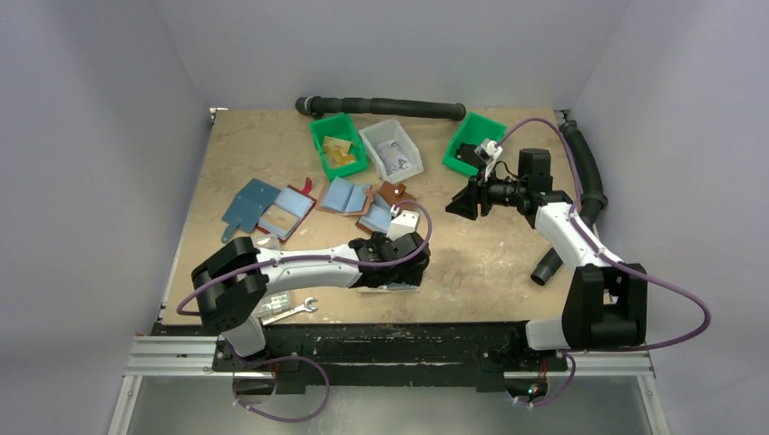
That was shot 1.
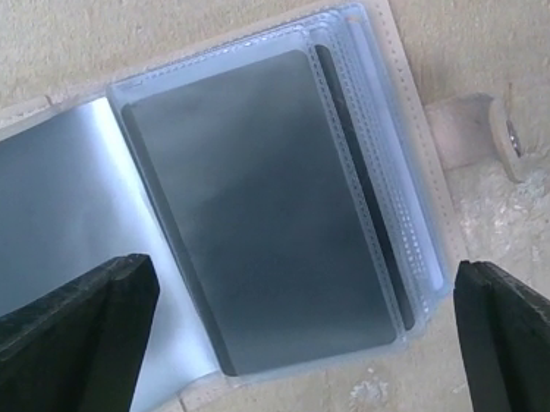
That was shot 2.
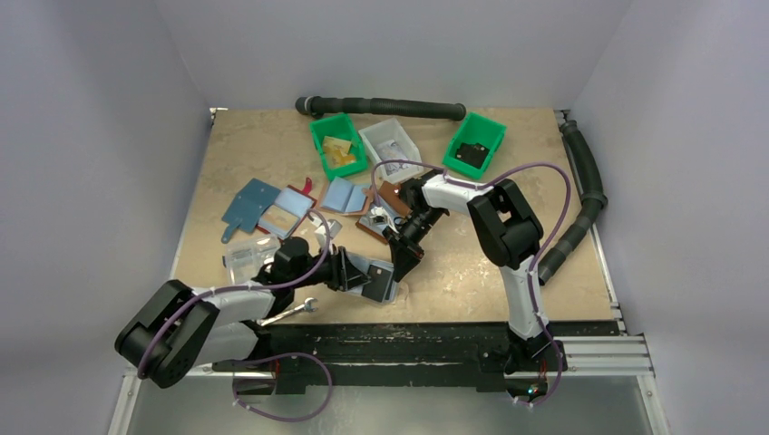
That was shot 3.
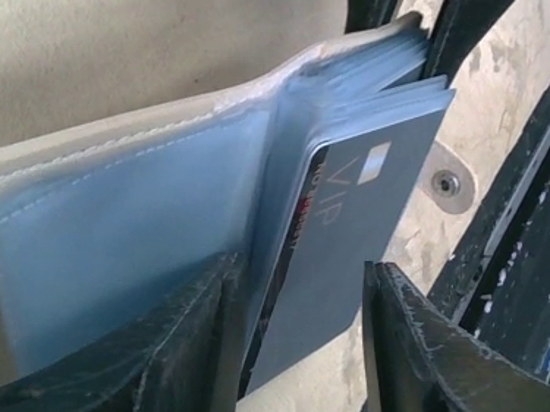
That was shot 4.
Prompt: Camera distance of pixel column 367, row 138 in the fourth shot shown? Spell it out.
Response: fourteen centimetres

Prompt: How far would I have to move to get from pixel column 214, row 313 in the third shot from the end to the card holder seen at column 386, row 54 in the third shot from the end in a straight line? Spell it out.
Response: nine centimetres

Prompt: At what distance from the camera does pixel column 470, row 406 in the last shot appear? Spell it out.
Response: seven centimetres

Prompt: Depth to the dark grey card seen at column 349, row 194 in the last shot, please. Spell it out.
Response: fifteen centimetres

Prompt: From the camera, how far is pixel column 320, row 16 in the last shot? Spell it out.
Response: twenty-four centimetres

